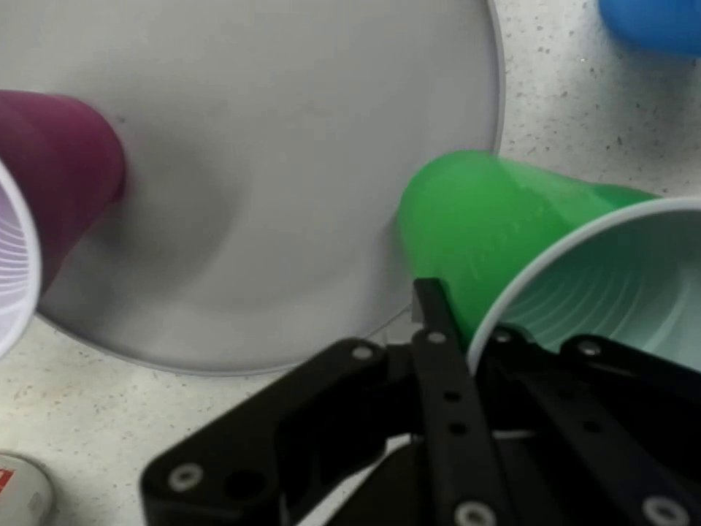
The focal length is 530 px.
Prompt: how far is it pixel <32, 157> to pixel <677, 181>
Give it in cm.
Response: about 29.6 centimetres

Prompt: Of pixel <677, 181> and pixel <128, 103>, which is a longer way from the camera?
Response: pixel <677, 181>

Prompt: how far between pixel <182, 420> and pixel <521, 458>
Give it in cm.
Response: about 26.4 centimetres

